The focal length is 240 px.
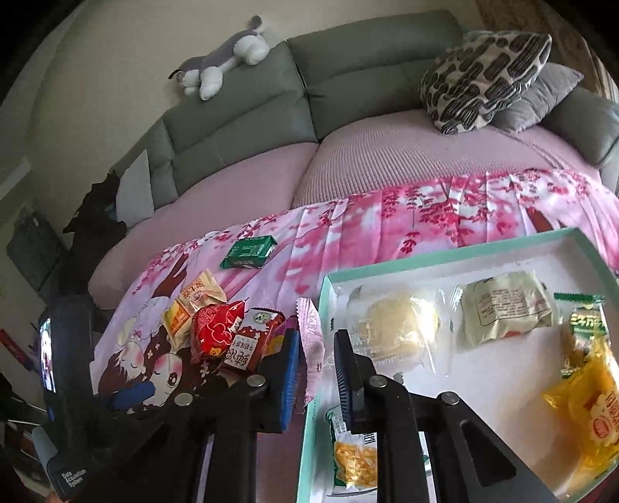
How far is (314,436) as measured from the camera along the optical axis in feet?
0.43

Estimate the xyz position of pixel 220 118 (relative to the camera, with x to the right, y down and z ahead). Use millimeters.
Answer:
(-420, -695, 844)

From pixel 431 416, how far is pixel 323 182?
44.3 centimetres

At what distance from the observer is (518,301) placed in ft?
0.43

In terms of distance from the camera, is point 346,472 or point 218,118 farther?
point 218,118

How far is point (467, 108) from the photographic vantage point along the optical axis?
0.33 metres

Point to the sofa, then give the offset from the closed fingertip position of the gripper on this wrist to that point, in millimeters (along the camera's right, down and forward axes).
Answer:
(240, 127), offset (-313, -655, 706)

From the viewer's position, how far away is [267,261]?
313mm

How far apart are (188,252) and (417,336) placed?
43.8 centimetres

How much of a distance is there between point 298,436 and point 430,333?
12.3cm

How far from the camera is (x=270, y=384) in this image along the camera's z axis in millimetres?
81

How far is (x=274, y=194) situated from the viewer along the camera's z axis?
52.9 centimetres

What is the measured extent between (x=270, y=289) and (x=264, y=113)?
34.08 inches

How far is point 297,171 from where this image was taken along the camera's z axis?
2.046 feet

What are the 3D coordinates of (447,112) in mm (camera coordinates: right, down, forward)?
(283, -342, 360)

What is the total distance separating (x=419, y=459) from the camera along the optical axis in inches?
1.65

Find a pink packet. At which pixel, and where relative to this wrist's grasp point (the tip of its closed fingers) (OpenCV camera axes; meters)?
(311, 348), offset (-0.003, 0.007, 0.005)

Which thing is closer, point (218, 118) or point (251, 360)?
point (251, 360)

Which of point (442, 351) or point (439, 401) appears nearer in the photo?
point (439, 401)
